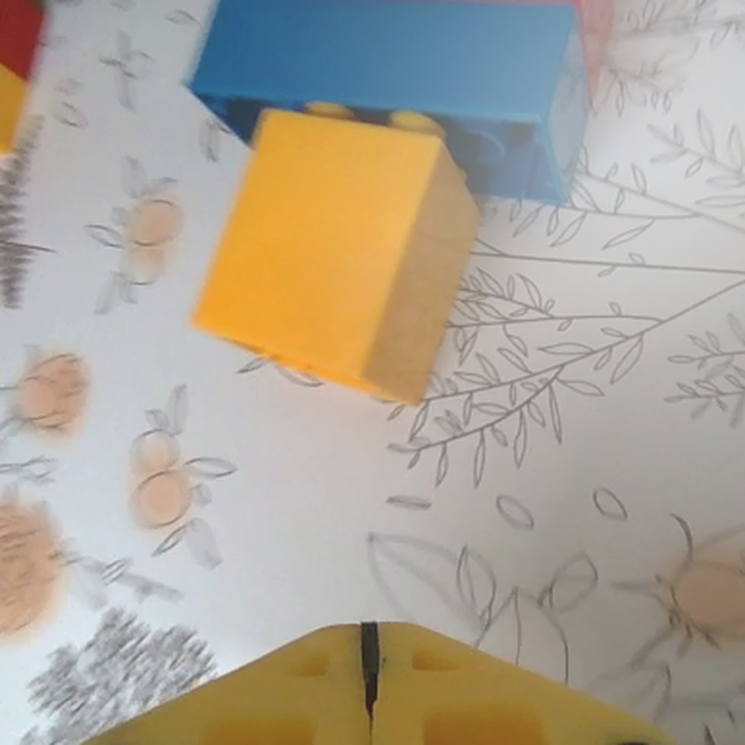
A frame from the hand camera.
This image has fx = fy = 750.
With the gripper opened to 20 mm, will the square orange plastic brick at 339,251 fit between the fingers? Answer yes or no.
no
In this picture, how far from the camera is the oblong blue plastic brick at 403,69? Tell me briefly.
Maybe 116 mm.
